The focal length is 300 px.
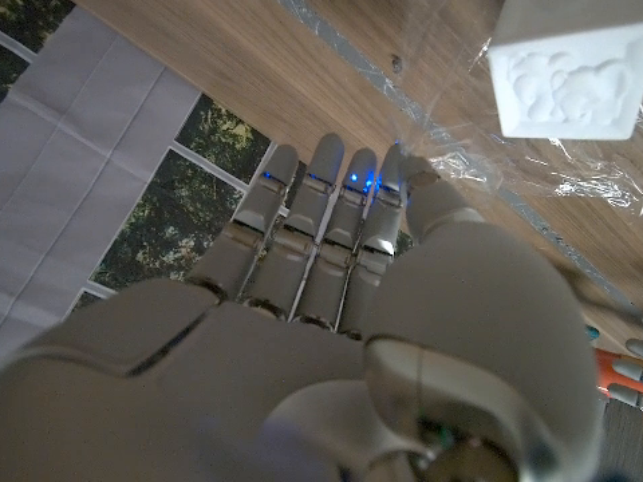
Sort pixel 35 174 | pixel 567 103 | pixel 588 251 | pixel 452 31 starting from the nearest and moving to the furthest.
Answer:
pixel 567 103 < pixel 452 31 < pixel 588 251 < pixel 35 174

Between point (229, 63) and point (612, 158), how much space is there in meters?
0.361

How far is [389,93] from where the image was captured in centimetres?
25.1

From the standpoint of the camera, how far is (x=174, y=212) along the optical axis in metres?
0.438

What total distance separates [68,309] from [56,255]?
6.3 cm

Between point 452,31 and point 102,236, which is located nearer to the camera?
point 452,31

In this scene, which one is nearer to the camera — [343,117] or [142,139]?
[343,117]

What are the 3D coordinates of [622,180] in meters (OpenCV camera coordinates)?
(0.225, -0.042, 0.200)

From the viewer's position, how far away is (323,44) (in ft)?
0.799

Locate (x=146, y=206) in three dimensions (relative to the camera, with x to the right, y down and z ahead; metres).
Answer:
(-0.230, -0.041, 0.429)

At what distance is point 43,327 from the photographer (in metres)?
0.391

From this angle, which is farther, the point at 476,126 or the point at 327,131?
the point at 327,131

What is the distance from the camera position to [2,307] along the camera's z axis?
382mm

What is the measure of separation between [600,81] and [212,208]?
1.430ft

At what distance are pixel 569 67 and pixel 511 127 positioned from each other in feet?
0.122

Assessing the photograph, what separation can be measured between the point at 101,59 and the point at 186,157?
13.7 cm

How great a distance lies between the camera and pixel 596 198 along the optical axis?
0.229 metres

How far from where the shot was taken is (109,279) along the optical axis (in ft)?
1.354

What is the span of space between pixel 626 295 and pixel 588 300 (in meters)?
0.069

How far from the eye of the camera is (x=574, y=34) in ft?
0.318

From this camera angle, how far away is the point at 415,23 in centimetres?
18.5

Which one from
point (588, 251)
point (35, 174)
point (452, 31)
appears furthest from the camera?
point (35, 174)

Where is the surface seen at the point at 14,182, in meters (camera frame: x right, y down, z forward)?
(-0.352, -0.061, 0.392)
